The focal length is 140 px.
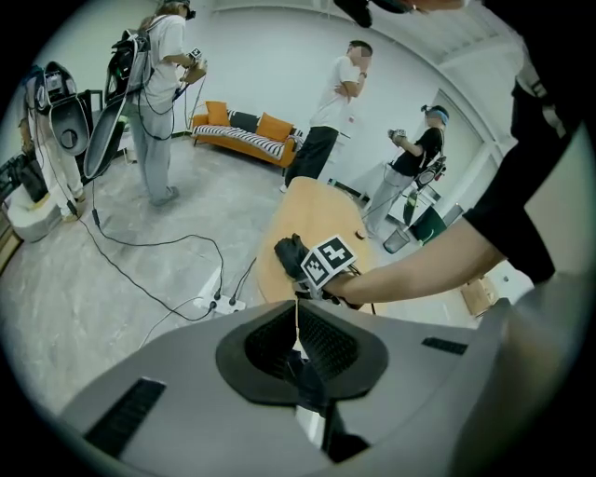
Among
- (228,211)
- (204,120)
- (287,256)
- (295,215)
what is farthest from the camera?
(204,120)

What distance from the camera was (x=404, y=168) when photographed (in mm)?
1054

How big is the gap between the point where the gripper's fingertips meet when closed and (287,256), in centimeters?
29.7

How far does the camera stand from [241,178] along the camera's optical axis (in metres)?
1.53

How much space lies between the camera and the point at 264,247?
45.5 centimetres

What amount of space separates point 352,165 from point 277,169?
125.5 centimetres

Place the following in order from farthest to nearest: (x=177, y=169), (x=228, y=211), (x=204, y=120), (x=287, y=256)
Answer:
(x=204, y=120) → (x=177, y=169) → (x=228, y=211) → (x=287, y=256)

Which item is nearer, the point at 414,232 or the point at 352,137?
the point at 352,137

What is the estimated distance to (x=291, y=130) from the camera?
188.8 centimetres

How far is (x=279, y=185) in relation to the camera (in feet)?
5.52

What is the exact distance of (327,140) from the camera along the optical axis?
105.2 cm

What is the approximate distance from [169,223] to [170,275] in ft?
1.44

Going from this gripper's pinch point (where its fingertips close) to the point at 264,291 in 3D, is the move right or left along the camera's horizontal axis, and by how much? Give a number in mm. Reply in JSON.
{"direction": "left", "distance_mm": 94}

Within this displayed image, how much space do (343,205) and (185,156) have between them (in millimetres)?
2161

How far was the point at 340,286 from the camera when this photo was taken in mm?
258

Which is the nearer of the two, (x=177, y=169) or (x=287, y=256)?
(x=287, y=256)

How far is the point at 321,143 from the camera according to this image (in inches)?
42.05

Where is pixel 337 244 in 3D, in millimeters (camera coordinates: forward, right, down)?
(267, 81, 17)

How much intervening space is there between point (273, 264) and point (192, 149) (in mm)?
2455

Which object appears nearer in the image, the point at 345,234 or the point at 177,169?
the point at 345,234

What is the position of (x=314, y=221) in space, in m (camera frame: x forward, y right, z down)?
(0.652, 0.087, -0.069)

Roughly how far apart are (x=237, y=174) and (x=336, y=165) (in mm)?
1586

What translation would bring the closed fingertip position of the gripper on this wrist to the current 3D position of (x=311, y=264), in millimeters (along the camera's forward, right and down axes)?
(161, 23, 1)

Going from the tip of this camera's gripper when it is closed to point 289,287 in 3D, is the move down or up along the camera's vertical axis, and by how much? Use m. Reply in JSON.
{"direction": "down", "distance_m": 0.095}

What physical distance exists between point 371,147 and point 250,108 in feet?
6.78

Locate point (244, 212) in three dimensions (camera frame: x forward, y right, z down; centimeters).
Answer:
(116.9, -44.3, -20.1)

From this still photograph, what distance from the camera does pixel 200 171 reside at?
4.493 ft
